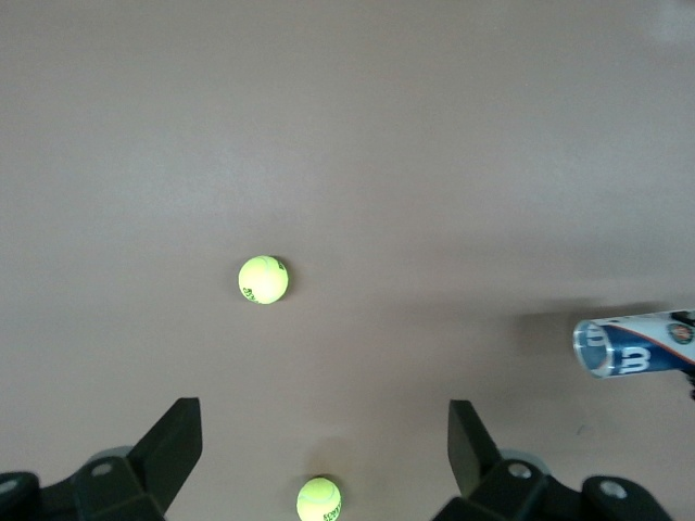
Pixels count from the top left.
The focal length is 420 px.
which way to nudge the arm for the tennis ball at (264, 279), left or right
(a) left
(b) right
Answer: a
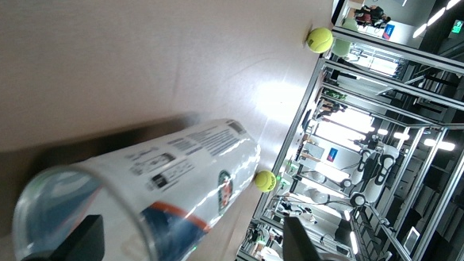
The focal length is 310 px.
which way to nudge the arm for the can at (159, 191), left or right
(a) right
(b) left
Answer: b
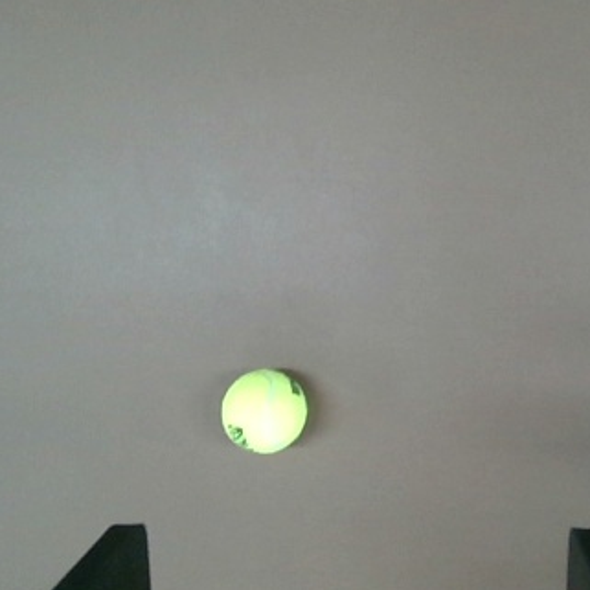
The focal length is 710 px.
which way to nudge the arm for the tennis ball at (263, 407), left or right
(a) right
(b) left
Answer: b
